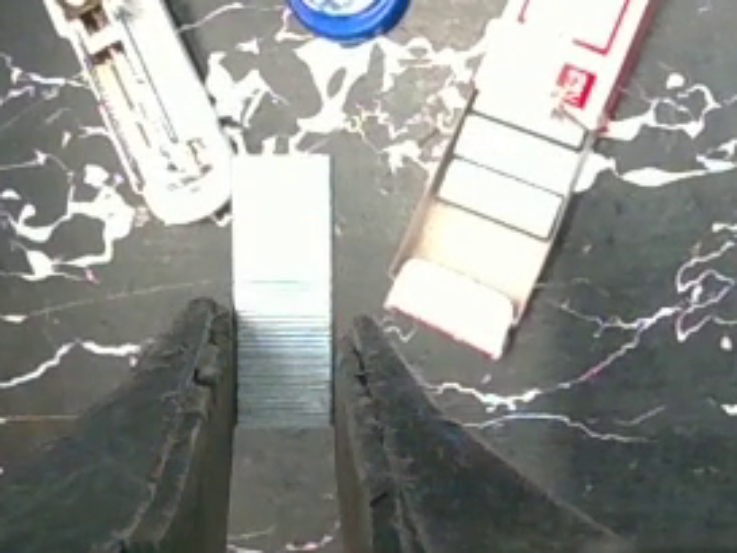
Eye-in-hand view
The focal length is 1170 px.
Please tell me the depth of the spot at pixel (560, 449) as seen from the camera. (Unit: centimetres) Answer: 33.5cm
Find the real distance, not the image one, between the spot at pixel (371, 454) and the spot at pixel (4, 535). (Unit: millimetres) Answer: 32mm
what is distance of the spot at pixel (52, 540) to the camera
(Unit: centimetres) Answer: 7.7cm
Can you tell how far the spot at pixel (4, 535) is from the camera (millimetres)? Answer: 77mm
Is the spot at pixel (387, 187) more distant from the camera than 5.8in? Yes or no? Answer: yes
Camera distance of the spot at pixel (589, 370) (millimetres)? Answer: 331mm
